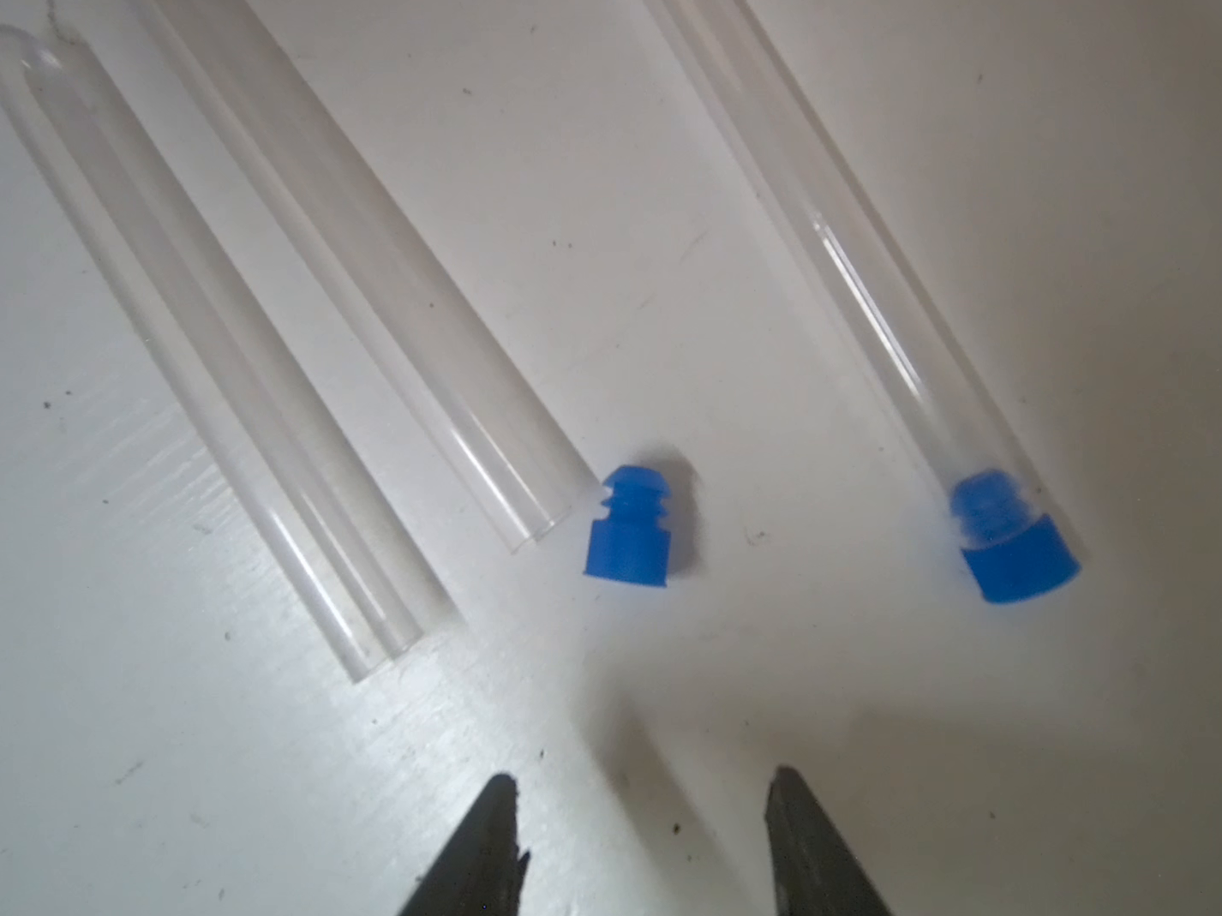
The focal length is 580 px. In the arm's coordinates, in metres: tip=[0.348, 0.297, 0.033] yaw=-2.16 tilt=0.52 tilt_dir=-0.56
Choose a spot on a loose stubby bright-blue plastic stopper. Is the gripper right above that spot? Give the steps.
Loose stubby bright-blue plastic stopper: at (630, 534)
Going straight down, the gripper lands at: (635, 751)
Offset right in the image ≈ 0.000 m
Offset up in the image ≈ 0.042 m
Image right, in the arm's axes = (cos(yaw), sin(yaw)) = (cos(-2.16), sin(-2.16)) = (-0.556, -0.831)
Image up, in the arm's axes = (-sin(yaw), cos(yaw)) = (0.831, -0.556)
Move = offset right × image right + offset up × image up = 0.000 × (-0.556, -0.831) + 0.042 × (0.831, -0.556) = (0.035, -0.023) m
Goal = tip + move = (0.348, 0.297) + (0.035, -0.023) = (0.383, 0.274) m
Distance to move = √(0.035² + (-0.023)²) = 0.042 m
Lined up (within 0.02 m)? 0.042 ≥ 0.02, so no
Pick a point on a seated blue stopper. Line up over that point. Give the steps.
Seated blue stopper: at (1017, 557)
Going straight down, the gripper lands at: (635, 751)
Offset right in the image ≈ 0.073 m
Offset up in the image ≈ 0.039 m
Image right, in the arm's axes = (cos(yaw), sin(yaw)) = (cos(-2.16), sin(-2.16)) = (-0.556, -0.831)
Image up, in the arm's axes = (-sin(yaw), cos(yaw)) = (0.831, -0.556)
Move = offset right × image right + offset up × image up = 0.073 × (-0.556, -0.831) + 0.039 × (0.831, -0.556) = (-0.008, -0.082) m
Goal = tip + move = (0.348, 0.297) + (-0.008, -0.082) = (0.340, 0.215) m
Distance to move = √((-0.008)² + (-0.082)²) = 0.082 m
Lined up before the move (within 0.02 m)? 0.082 ≥ 0.02, so no
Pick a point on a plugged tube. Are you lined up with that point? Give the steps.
Plugged tube: at (861, 245)
Going straight down, the gripper lands at: (635, 751)
Offset right in the image ≈ 0.047 m
Offset up in the image ≈ 0.097 m
Image right, in the arm's axes = (cos(yaw), sin(yaw)) = (cos(-2.16), sin(-2.16)) = (-0.556, -0.831)
Image up, in the arm's axes = (-sin(yaw), cos(yaw)) = (0.831, -0.556)
Move = offset right × image right + offset up × image up = 0.047 × (-0.556, -0.831) + 0.097 × (0.831, -0.556) = (0.054, -0.093) m
Goal = tip + move = (0.348, 0.297) + (0.054, -0.093) = (0.402, 0.204) m
Distance to move = √(0.054² + (-0.093)²) = 0.108 m
Lined up (within 0.02 m)? 0.108 ≥ 0.02, so no
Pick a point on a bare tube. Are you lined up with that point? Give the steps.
Bare tube: at (362, 245)
Going straight down, the gripper lands at: (635, 751)
Offset right in the image ≈ -0.058 m
Offset up in the image ≈ 0.098 m
Image right, in the arm's axes = (cos(yaw), sin(yaw)) = (cos(-2.16), sin(-2.16)) = (-0.556, -0.831)
Image up, in the arm's axes = (-sin(yaw), cos(yaw)) = (0.831, -0.556)
Move = offset right × image right + offset up × image up = -0.058 × (-0.556, -0.831) + 0.098 × (0.831, -0.556) = (0.114, -0.006) m
Goal = tip + move = (0.348, 0.297) + (0.114, -0.006) = (0.462, 0.291) m
Distance to move = √(0.114² + (-0.006)²) = 0.114 m
Lined up (within 0.02 m)? 0.114 ≥ 0.02, so no
